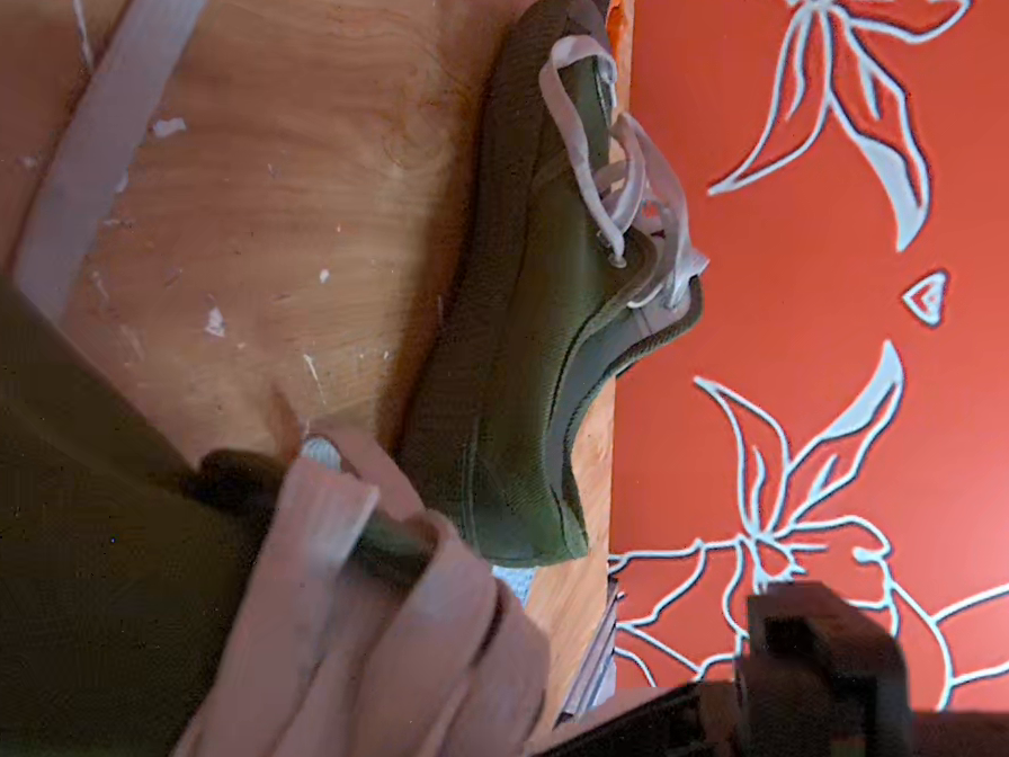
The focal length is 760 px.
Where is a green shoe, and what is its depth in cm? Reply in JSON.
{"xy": [579, 285], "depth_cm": 29.2}
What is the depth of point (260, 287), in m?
0.204
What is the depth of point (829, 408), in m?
0.698
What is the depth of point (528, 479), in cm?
26.2
